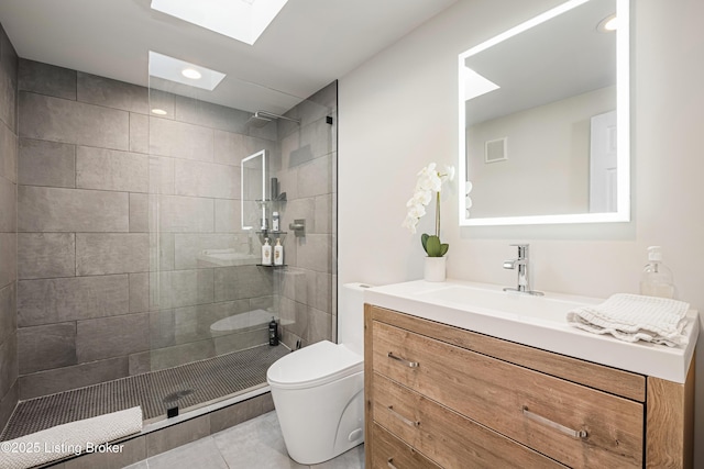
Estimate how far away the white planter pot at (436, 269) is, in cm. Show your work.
Edge pixels: (435, 257), (435, 282)
Actual size ~ 12.5 cm
Size in the image = 282 - 257 = 25 px
Focal length ~ 330 px
Depth = focal length * actual size / size in the image = 330 * 12.5 / 25 = 165.0 cm
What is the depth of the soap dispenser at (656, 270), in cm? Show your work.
Edge pixels: (656, 245), (656, 296)
Actual size ~ 16.5 cm
Size in the image = 296 - 245 = 51 px
Depth = focal length * actual size / size in the image = 330 * 16.5 / 51 = 106.8 cm
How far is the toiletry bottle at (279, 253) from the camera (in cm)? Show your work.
Edge pixels: (278, 238), (278, 266)
Actual size ~ 20.7 cm
Size in the image = 266 - 238 = 28 px
Depth = focal length * actual size / size in the image = 330 * 20.7 / 28 = 244.0 cm
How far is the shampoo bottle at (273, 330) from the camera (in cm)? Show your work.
Edge pixels: (273, 317), (274, 346)
Actual size ~ 21.6 cm
Size in the image = sqrt((274 - 273)**2 + (346 - 317)**2) = 29 px
Depth = focal length * actual size / size in the image = 330 * 21.6 / 29 = 245.8 cm
